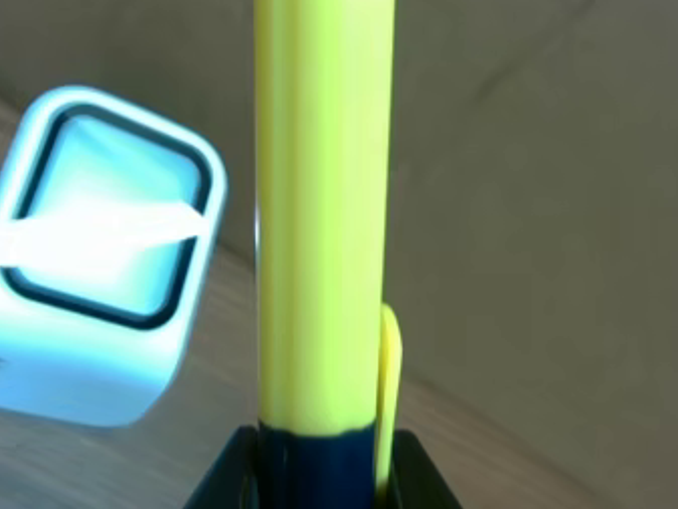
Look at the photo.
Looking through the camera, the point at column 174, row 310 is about 270mm away.
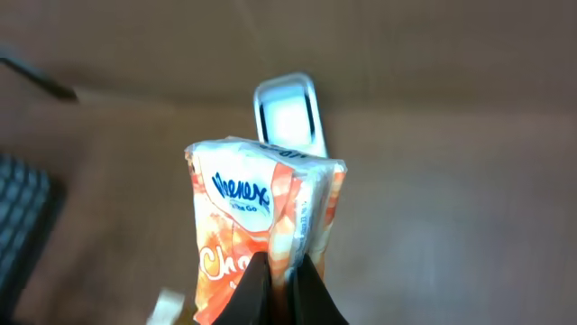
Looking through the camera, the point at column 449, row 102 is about 418mm away.
